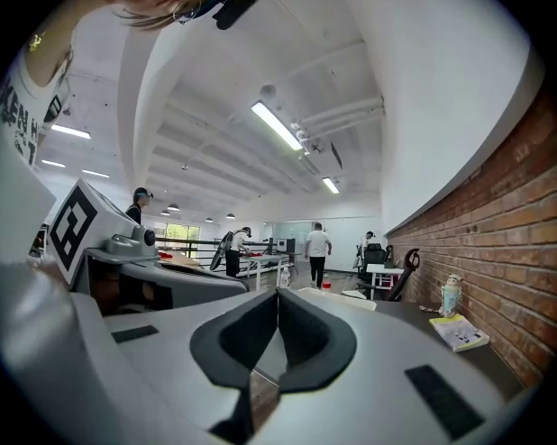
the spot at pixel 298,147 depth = 2.36 meters
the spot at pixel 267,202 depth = 6.92 meters
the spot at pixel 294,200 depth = 6.26 meters
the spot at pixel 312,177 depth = 4.78 meters
